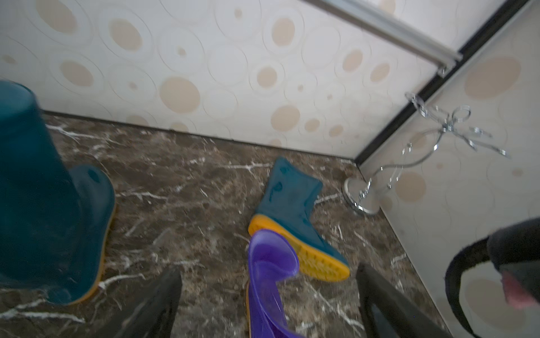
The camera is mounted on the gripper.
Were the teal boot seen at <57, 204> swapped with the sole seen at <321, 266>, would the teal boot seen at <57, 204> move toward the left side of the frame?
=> No
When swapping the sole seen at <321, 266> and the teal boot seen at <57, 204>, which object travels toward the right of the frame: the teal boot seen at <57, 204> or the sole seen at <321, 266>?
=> The teal boot
